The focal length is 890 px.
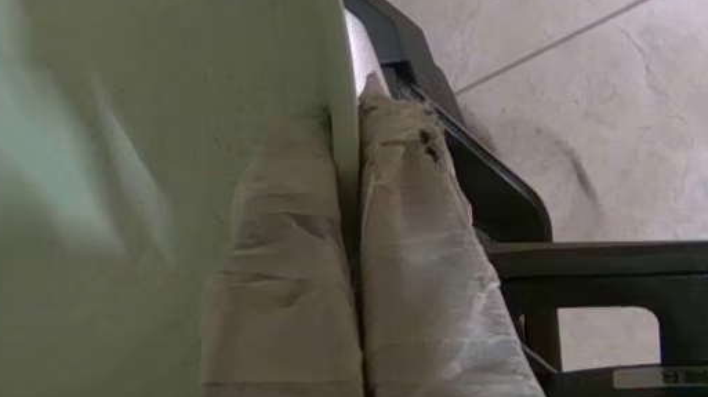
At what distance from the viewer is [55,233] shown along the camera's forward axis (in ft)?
0.610

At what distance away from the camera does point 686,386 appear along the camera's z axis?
21.3cm

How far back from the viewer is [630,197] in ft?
2.159

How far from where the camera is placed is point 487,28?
64.2 centimetres

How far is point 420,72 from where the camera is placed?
48.1 cm

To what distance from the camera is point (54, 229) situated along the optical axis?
18.6cm

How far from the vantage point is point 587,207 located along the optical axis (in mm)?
667

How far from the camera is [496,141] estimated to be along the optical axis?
665mm

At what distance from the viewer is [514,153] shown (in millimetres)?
667
